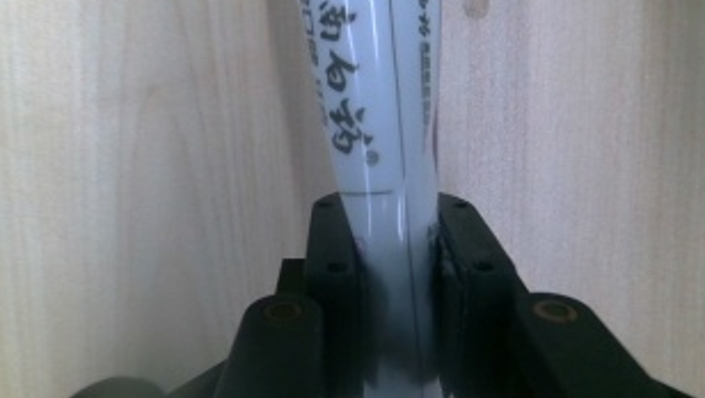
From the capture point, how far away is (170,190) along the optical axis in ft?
0.421

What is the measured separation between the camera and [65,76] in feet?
0.410

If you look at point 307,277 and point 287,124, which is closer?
point 307,277

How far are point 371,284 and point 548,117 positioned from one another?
0.228 feet

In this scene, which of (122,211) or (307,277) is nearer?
(307,277)

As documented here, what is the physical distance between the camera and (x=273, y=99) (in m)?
0.123

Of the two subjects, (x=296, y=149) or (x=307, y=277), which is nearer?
(x=307, y=277)

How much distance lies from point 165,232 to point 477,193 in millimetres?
81

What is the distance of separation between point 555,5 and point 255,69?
7.3 centimetres

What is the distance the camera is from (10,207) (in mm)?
131

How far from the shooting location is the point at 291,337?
0.064 meters

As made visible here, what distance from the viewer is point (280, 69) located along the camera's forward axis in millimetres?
123

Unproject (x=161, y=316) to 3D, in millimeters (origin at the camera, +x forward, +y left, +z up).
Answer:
(134, 52, -32)

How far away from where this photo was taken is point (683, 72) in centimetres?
11.8

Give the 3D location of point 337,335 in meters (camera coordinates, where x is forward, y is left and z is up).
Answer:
(0.077, 0.002, -0.021)

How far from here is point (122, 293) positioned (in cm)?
13.3

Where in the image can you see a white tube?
[376, 101]

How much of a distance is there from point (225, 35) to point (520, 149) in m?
0.078
